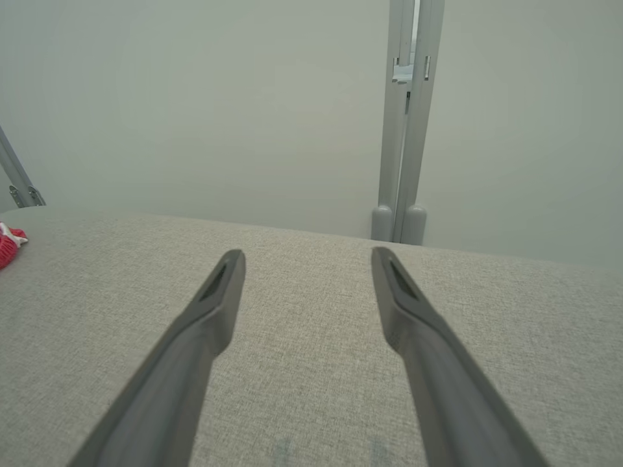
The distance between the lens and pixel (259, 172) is 25.0 inches.
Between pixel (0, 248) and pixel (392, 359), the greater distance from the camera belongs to pixel (0, 248).
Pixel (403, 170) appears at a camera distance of 22.8 inches.
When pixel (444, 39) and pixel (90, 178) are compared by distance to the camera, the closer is pixel (444, 39).
